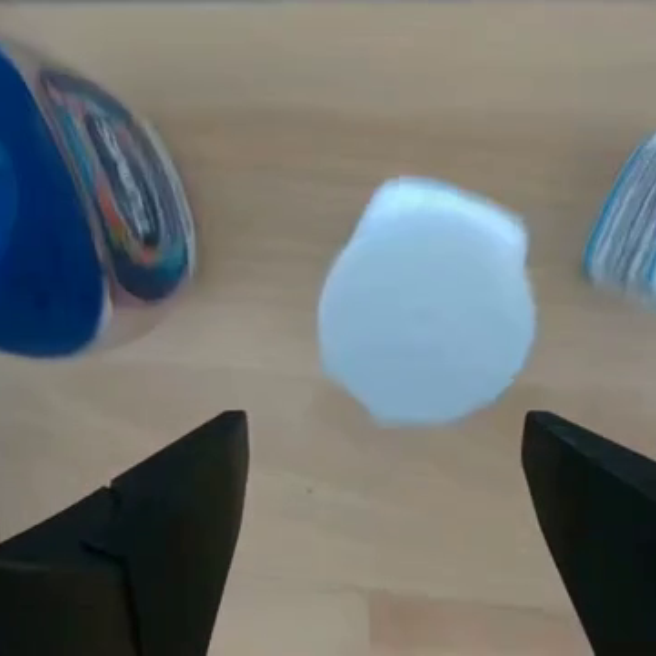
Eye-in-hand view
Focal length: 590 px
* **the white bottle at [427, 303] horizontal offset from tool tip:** Right 0.006 metres.
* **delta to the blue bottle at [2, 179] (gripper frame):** Left 0.072 metres; up 0.044 metres; forward 0.016 metres.
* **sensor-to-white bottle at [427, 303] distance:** 0.106 metres.
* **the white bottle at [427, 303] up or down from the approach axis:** Up.
